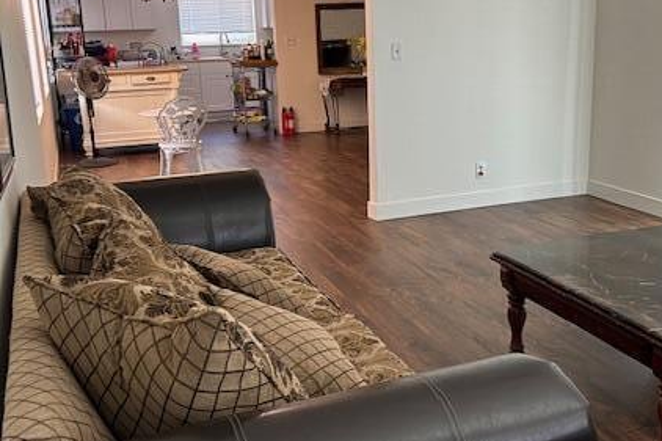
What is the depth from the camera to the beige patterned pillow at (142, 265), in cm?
175.7
